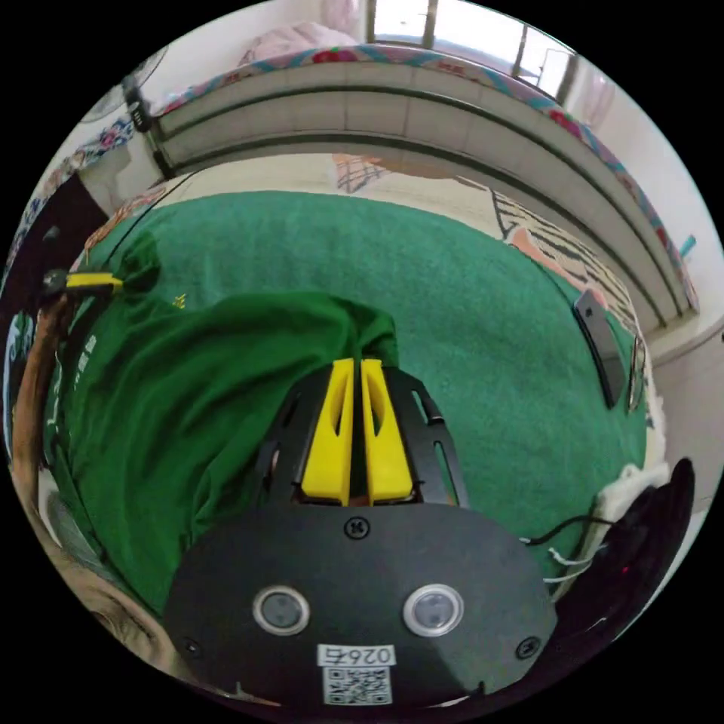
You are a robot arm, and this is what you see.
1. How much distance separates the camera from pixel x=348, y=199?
266 mm
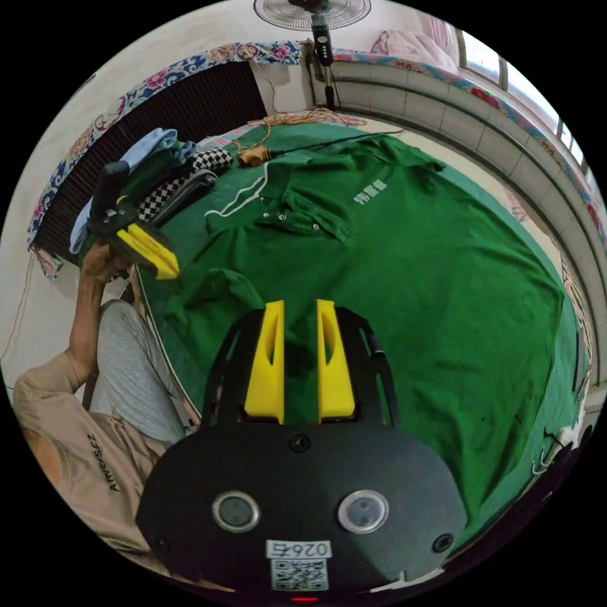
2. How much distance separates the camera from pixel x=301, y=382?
225 mm
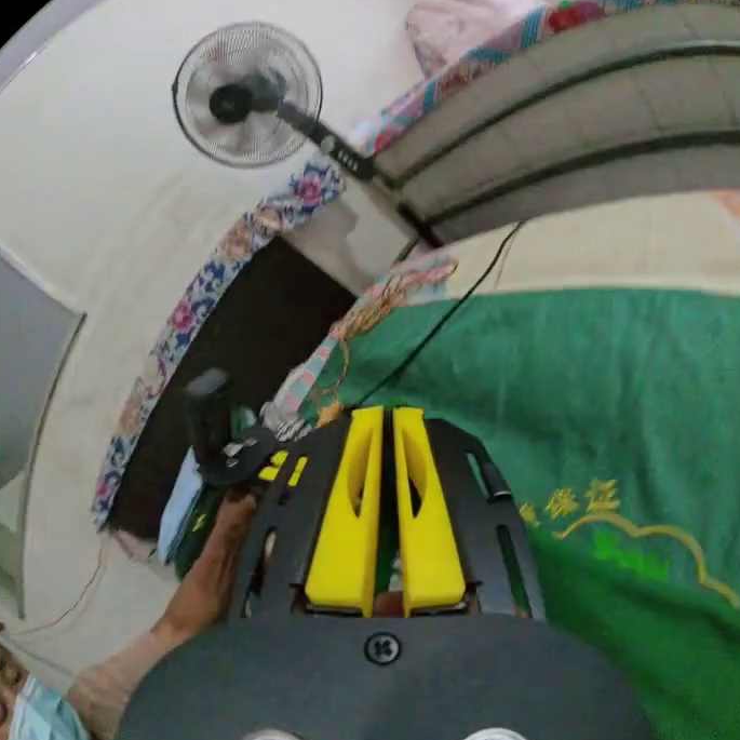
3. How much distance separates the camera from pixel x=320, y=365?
1030 mm
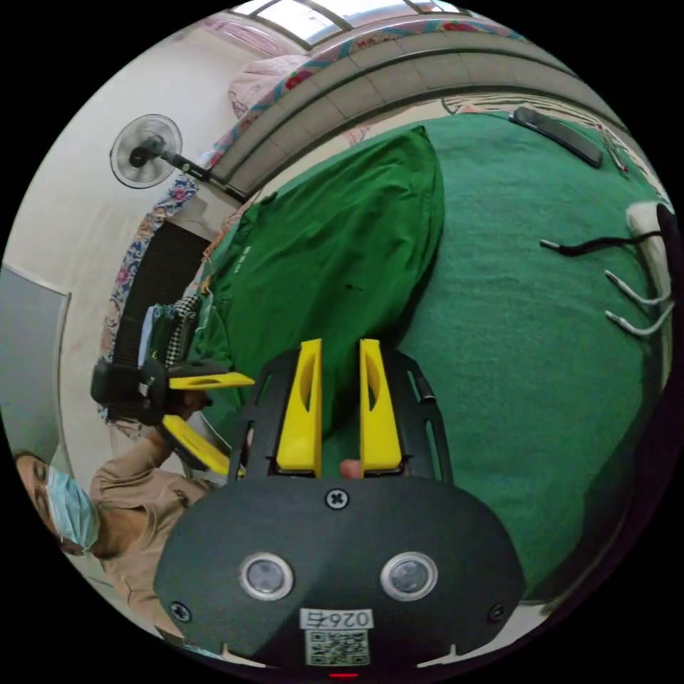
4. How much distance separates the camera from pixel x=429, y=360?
200 mm
